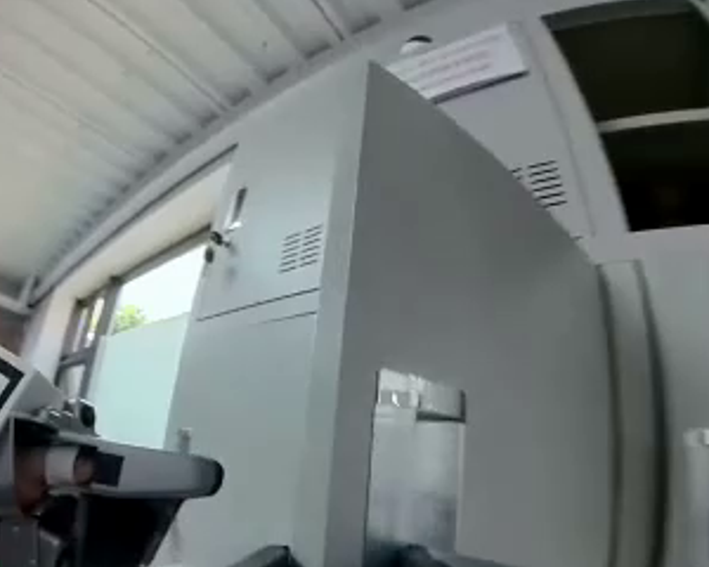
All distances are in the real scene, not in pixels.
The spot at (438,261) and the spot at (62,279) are 413.0 centimetres apart.
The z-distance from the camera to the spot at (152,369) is 199.2 centimetres.
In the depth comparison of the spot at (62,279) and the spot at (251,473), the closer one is the spot at (251,473).
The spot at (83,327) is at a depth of 303.8 centimetres.
